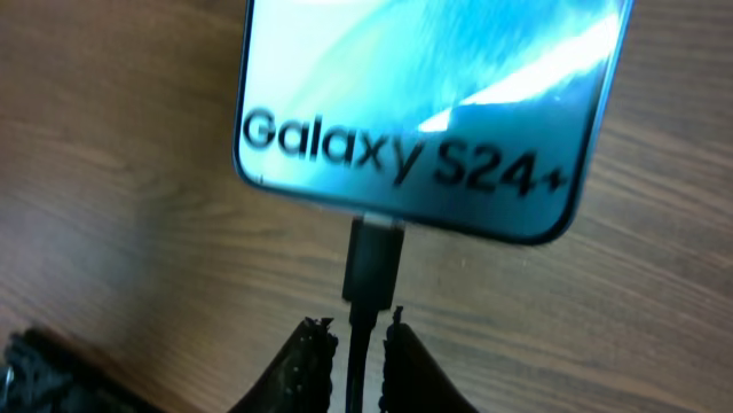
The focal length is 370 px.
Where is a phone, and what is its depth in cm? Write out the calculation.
Location: (420, 103)
Edges: (236, 122), (600, 122)
Size in pixels = 600 - 236 = 364 px
Actual size: about 7.4 cm
Depth = focal length * actual size / size in pixels = 370 * 7.4 / 364 = 7.5 cm
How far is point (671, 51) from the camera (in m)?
0.25
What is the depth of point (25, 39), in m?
0.41
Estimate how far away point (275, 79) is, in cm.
8.1
